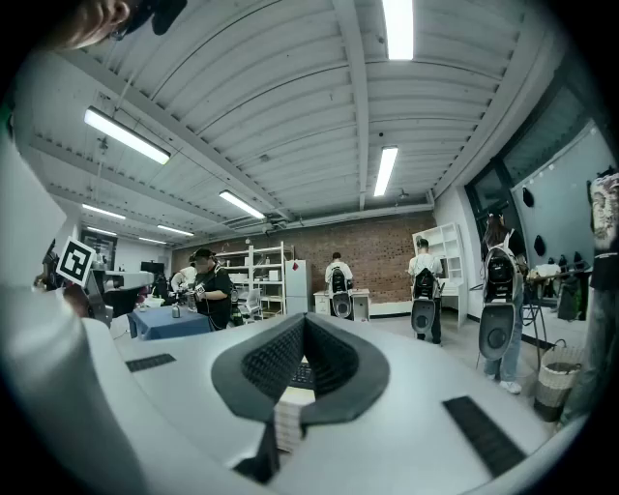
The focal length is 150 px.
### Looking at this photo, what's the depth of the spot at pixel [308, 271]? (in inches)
approx. 136.6 inches

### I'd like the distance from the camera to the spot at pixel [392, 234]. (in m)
approx. 3.375 metres

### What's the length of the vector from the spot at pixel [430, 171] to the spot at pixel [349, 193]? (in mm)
approx. 1766 millimetres

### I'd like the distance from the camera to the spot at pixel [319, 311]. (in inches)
approx. 120.9 inches

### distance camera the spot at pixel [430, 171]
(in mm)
approx. 2178 millimetres

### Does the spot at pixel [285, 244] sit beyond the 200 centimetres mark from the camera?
yep

